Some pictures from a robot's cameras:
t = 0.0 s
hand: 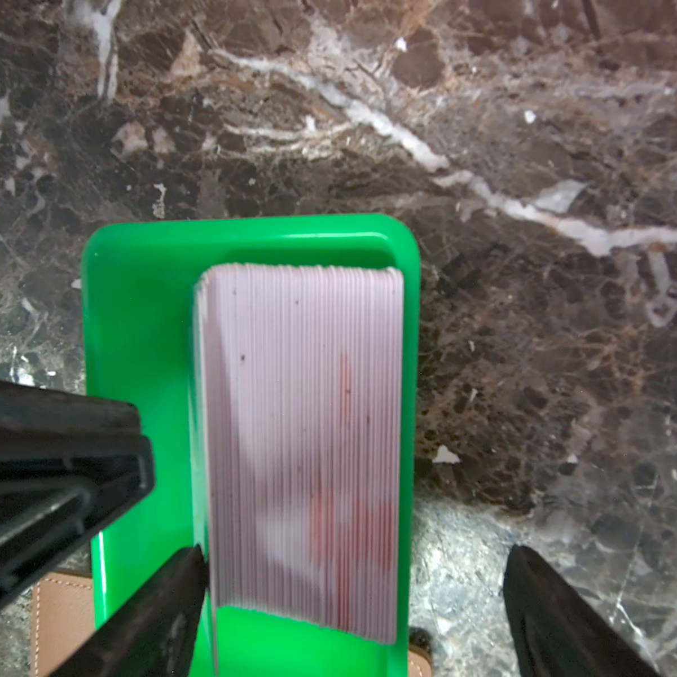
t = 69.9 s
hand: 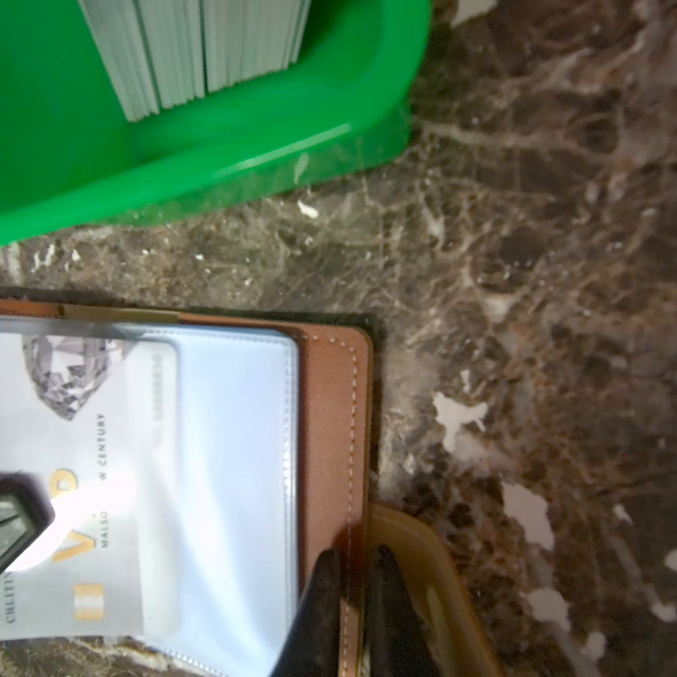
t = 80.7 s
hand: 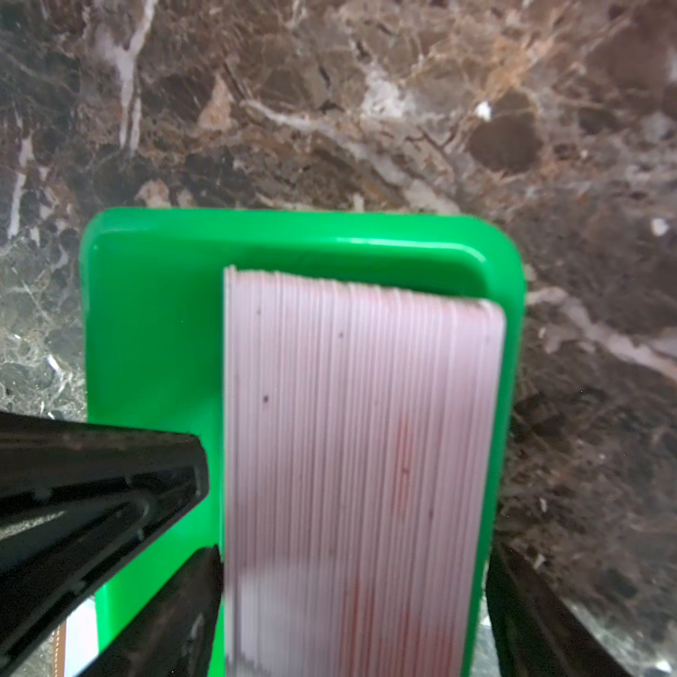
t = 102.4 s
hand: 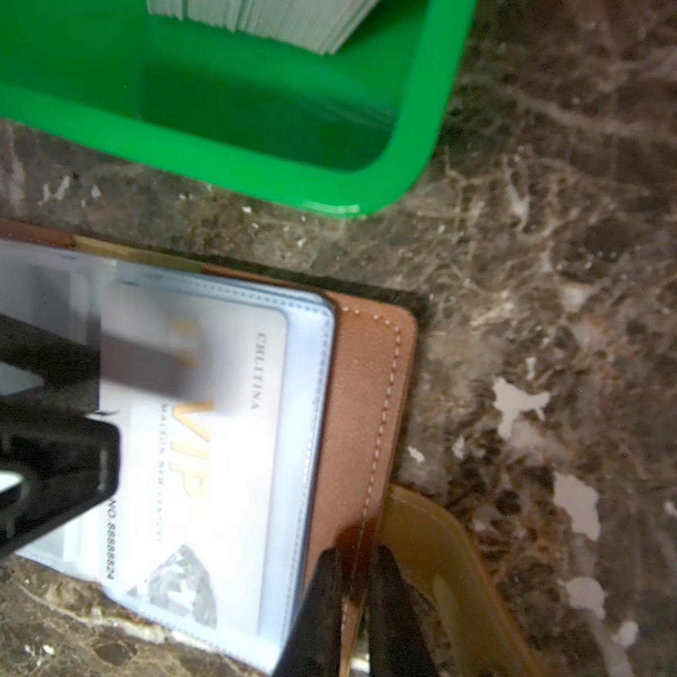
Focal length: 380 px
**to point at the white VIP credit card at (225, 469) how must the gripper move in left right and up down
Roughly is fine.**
Left by 0.03 meters, then up by 0.02 meters

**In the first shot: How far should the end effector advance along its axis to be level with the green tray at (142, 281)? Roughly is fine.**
0.05 meters

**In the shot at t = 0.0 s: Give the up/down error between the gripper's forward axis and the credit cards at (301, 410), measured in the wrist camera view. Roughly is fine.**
Up by 0.03 meters

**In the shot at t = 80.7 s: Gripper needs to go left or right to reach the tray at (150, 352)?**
Left

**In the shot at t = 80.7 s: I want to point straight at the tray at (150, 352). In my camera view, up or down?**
Up

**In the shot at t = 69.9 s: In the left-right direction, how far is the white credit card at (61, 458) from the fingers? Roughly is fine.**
Left by 0.08 meters

